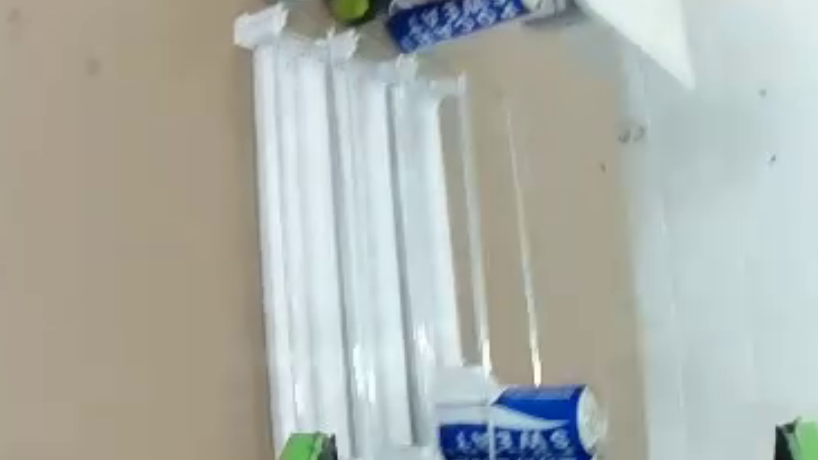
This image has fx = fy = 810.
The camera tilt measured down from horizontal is 36 deg.
